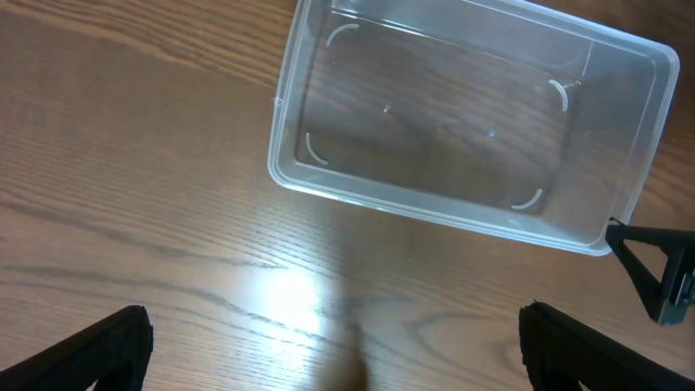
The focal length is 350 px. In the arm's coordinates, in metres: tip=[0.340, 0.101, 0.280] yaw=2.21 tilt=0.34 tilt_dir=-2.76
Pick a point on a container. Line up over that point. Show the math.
Container: at (471, 112)
Where the gripper would land: (323, 193)
Gap right in the picture ~ 0.163 m
Gap up in the picture ~ 0.090 m
Picture right, in the arm's axes = (cos(yaw), sin(yaw)) = (cos(2.21), sin(2.21)) = (-0.597, 0.803)
Picture up, in the arm's axes = (-sin(yaw), cos(yaw)) = (-0.803, -0.597)
Move = gap right * picture right + gap up * picture up = 0.163 * (-0.597, 0.803) + 0.090 * (-0.803, -0.597) = (-0.170, 0.077) m
Goal = tip + move = (0.340, 0.101) + (-0.170, 0.077) = (0.170, 0.178) m
Distance to move = sqrt((-0.170)**2 + 0.077**2) = 0.187 m
Lined up already (within 0.02 m)? 0.187 >= 0.02, so no
